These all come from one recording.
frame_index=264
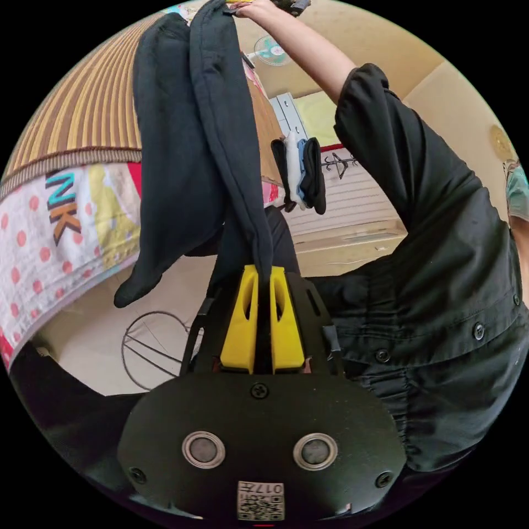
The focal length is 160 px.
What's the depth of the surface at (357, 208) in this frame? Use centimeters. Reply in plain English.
Somewhere near 250 centimeters.

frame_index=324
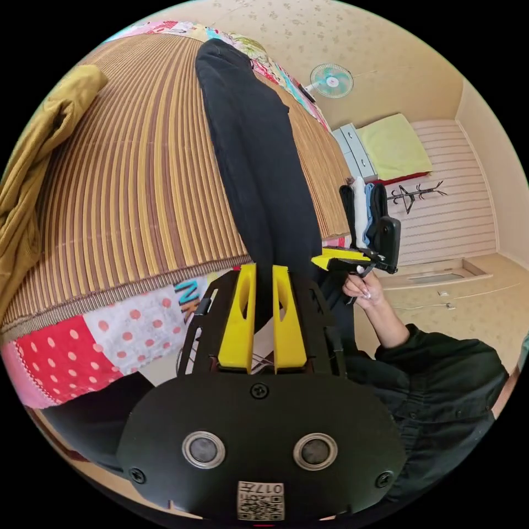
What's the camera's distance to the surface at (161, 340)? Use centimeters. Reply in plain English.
That's 17 centimeters.

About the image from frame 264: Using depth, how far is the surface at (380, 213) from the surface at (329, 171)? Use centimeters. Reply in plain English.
Roughly 124 centimeters in a straight line.

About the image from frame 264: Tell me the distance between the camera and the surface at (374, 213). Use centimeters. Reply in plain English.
Approximately 242 centimeters.

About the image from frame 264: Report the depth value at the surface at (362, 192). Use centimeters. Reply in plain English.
I'd estimate 233 centimeters.

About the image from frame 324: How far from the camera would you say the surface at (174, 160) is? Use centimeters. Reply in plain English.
It's 17 centimeters away.

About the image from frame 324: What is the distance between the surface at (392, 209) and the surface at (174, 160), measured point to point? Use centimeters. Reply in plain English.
About 309 centimeters apart.

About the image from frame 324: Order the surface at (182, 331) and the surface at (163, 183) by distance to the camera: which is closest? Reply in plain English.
The closer one is the surface at (163, 183).

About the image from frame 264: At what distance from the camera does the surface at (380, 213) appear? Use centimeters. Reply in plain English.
Around 237 centimeters.

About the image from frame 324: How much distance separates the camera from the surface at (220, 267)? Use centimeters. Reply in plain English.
I'd say 23 centimeters.

